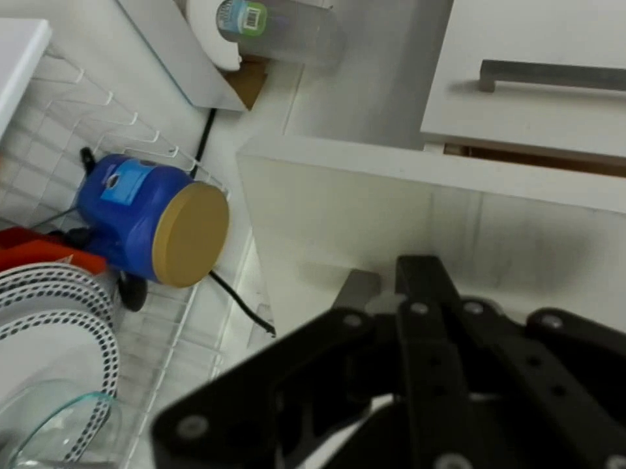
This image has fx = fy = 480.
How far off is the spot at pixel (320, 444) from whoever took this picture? Around 11.2 cm.
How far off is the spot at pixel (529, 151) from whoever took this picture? Around 39.7 cm.
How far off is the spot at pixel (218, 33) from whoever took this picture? Around 73.5 cm.
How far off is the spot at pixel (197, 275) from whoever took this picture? Around 69.9 cm.
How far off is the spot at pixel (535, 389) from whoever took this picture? Around 8.7 cm.
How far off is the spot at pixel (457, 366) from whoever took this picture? Around 9.5 cm.
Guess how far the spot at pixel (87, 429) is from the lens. Around 63.8 cm.
